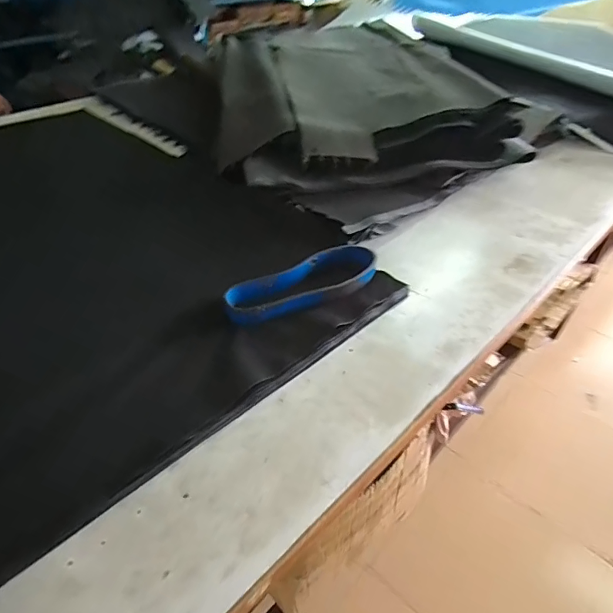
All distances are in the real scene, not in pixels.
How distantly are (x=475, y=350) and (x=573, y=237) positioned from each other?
17.74 inches

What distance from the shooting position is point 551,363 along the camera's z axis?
1.929m

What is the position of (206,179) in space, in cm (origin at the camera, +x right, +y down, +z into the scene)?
(-26.4, -33.7, 120.5)

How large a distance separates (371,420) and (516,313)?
1.245ft

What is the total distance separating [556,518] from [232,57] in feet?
6.404

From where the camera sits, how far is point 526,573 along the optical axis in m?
1.419

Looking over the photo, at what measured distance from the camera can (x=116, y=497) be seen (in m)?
0.567

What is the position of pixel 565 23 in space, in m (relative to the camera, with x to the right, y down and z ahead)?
(0.938, -1.028, 1.649)

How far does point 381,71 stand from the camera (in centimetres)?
149.3

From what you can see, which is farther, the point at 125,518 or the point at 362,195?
the point at 362,195

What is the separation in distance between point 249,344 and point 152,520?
0.947 feet

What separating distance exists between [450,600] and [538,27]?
6.581 feet

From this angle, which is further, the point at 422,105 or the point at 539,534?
the point at 539,534

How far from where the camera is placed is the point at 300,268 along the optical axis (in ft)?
2.892

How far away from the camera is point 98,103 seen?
1649 millimetres

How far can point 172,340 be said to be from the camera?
84.2 cm

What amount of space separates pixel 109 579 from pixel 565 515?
147.0 centimetres

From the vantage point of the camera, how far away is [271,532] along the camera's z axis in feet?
1.797

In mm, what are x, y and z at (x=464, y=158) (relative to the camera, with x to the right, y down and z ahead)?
(409, -385, 1180)

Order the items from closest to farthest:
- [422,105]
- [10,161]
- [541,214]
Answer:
[541,214] < [422,105] < [10,161]

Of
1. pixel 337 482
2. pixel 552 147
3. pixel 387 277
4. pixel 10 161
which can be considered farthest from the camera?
pixel 10 161

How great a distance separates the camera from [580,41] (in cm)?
161.0

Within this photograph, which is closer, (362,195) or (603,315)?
(362,195)
